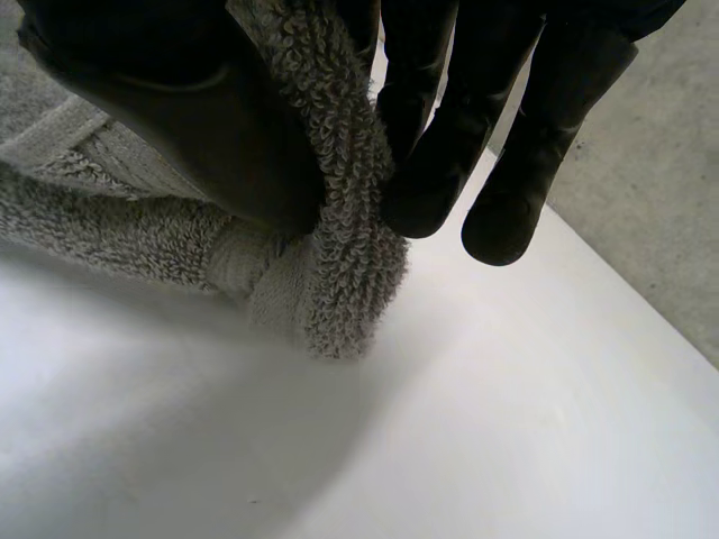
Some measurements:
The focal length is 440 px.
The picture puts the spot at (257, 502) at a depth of 15.0cm.
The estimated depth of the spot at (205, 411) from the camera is 16.1cm.
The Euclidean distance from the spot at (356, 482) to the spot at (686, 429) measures 33.3cm.
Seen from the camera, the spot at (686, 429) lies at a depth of 36.0cm.
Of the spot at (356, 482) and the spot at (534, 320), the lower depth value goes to the spot at (356, 482).
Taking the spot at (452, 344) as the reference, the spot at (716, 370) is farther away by 24.8cm.
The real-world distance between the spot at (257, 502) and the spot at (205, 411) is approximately 3.7cm.
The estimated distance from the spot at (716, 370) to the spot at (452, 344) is 44.9cm.
